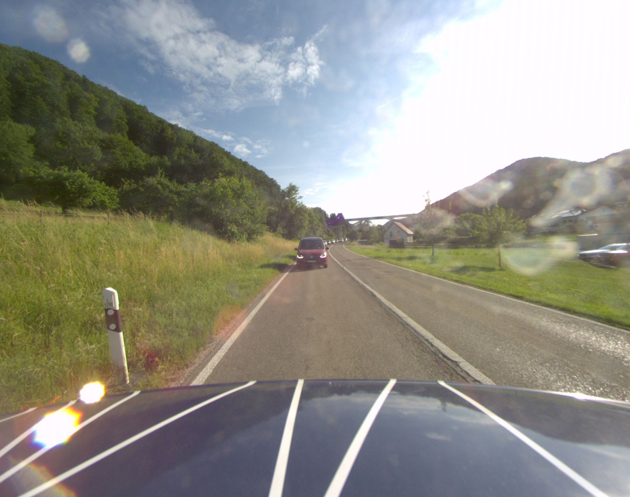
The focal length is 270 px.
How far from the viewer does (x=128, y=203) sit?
109ft

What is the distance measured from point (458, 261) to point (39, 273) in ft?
79.9

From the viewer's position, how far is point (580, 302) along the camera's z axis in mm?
7880

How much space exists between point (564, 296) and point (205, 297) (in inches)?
412

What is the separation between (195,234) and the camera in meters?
17.0

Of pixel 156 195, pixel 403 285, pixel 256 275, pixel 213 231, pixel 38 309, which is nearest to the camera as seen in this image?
pixel 38 309

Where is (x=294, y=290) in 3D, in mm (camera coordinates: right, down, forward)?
(-726, 1413, 9314)

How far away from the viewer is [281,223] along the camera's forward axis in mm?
62172

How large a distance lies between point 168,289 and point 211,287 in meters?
1.48

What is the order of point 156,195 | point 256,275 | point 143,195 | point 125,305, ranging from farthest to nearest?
point 156,195
point 143,195
point 256,275
point 125,305

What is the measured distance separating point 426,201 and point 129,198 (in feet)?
119

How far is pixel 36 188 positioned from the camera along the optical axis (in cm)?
2483

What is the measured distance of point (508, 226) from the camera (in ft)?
59.3

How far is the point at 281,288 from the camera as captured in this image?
9.59 m

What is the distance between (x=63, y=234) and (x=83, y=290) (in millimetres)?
4322

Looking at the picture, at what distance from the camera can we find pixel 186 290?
7622 mm

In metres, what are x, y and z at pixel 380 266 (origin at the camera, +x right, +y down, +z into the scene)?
(3.80, 1.05, 16.42)

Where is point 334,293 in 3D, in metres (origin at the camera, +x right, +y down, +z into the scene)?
(0.56, 1.42, 8.72)

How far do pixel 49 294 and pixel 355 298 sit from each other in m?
6.84

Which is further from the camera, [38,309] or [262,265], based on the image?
[262,265]

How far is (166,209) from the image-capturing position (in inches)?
1586

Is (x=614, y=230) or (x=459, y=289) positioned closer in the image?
(x=459, y=289)

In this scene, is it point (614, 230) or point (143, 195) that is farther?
point (614, 230)
